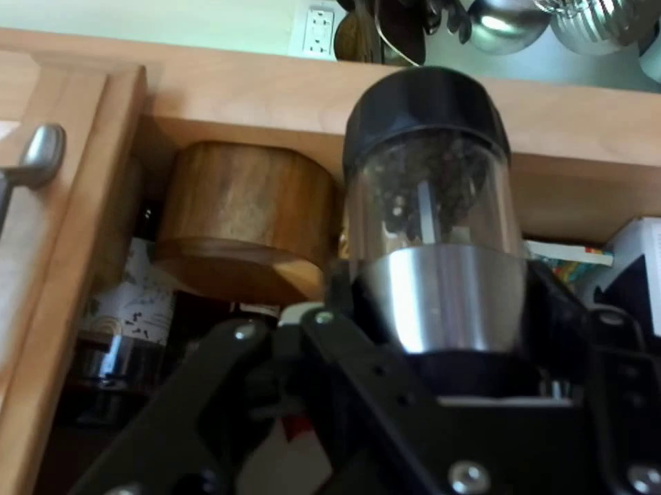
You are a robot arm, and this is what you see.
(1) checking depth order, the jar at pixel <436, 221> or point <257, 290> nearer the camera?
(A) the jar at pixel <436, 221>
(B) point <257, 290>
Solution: (A) the jar at pixel <436, 221>
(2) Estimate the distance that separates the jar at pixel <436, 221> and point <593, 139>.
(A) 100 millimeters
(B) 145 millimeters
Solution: (B) 145 millimeters
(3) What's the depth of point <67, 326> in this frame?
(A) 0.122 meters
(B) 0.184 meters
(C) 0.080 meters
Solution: (B) 0.184 meters
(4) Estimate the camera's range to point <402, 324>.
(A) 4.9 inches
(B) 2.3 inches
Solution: (A) 4.9 inches
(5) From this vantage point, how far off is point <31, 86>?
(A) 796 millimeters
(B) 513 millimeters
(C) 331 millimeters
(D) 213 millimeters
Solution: (D) 213 millimeters
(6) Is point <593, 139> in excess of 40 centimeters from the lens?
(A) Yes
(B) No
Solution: (B) No
